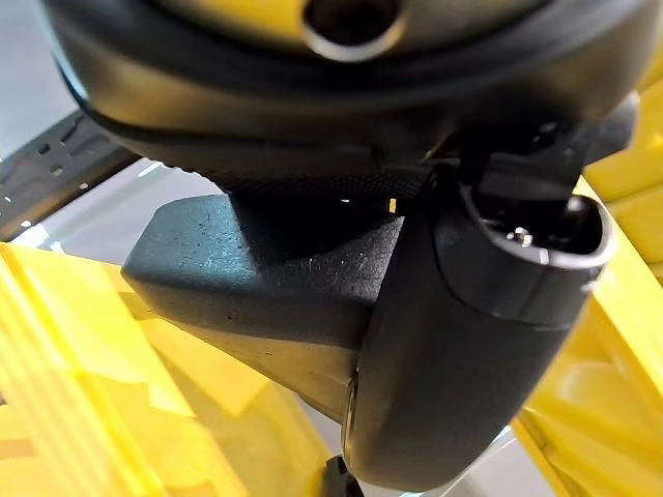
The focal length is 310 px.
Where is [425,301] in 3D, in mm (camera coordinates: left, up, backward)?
(-14, -7, -55)

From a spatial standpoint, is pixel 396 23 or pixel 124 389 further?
pixel 124 389

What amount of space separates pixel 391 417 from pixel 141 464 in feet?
0.824

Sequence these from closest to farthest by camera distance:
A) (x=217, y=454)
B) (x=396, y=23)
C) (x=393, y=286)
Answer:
(x=396, y=23)
(x=393, y=286)
(x=217, y=454)

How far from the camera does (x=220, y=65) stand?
0.142 ft

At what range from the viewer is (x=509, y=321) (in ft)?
0.168

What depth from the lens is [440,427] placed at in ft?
0.214

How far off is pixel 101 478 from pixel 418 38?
0.974 ft

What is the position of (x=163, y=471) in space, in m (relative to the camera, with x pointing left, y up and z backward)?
(0.140, -0.161, -0.239)

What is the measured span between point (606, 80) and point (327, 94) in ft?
0.123

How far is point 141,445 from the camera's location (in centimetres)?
23.6

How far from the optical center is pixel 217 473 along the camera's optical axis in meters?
0.295

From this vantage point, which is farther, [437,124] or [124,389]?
[124,389]

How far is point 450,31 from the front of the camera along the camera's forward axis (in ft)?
0.125

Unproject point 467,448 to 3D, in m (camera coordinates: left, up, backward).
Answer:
(-0.026, -0.040, -0.067)

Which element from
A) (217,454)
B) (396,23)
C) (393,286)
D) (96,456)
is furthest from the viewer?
(217,454)

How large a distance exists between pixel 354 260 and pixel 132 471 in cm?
25.6

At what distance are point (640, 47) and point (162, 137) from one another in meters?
0.073

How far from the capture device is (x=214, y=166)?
0.192ft

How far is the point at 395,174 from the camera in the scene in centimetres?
6.3

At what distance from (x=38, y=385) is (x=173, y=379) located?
11.7 centimetres

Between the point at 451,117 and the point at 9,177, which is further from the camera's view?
the point at 9,177

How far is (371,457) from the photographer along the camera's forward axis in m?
0.076
